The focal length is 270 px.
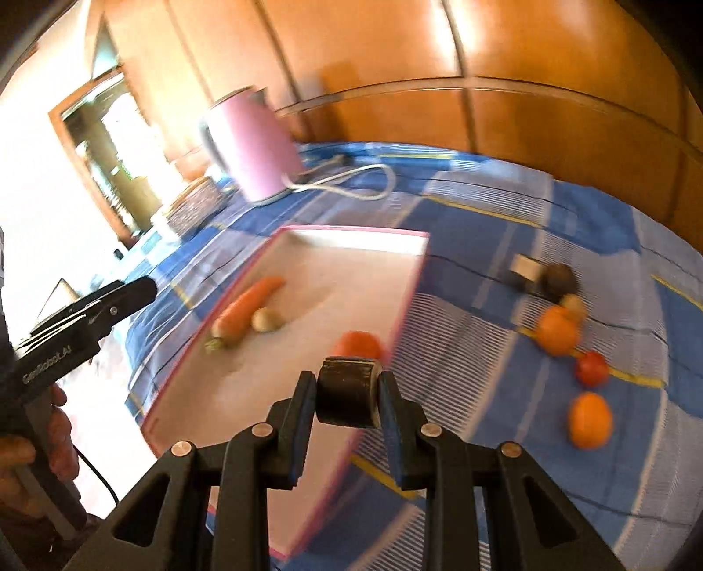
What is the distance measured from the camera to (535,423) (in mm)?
142

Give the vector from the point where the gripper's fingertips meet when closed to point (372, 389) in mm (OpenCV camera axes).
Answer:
(11, 0, -16)

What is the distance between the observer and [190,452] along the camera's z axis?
0.063 m

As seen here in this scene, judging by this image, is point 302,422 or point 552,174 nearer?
point 302,422

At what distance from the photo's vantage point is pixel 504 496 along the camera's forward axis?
0.049m

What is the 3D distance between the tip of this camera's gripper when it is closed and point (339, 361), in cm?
1.2

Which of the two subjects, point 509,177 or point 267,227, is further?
point 267,227

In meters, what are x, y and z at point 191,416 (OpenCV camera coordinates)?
(-0.150, 0.108, 0.217)

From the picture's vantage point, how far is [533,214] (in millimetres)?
263

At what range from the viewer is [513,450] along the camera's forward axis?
6.2 cm

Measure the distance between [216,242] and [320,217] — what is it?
0.716 ft

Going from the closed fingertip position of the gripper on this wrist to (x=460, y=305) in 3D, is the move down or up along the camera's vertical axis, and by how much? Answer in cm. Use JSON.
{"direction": "up", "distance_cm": 3.7}

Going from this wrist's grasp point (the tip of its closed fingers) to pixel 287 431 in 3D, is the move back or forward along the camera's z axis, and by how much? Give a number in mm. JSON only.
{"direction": "back", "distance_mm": 51}

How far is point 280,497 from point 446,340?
0.177 m

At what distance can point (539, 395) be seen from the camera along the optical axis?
154 millimetres

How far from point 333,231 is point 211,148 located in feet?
1.347

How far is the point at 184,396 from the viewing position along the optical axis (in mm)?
230

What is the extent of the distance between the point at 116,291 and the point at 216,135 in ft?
1.454

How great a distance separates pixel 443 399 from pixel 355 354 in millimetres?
72

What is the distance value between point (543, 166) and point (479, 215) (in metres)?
0.187

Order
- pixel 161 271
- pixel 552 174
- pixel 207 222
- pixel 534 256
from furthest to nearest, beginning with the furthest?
pixel 207 222, pixel 161 271, pixel 552 174, pixel 534 256

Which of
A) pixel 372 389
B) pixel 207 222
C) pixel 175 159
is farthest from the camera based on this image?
pixel 175 159

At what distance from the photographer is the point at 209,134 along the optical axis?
43.8 cm

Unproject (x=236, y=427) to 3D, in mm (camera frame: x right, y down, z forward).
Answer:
(-93, 103, 201)

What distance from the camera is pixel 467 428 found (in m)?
0.157

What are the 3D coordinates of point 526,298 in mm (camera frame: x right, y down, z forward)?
(168, -7, 209)
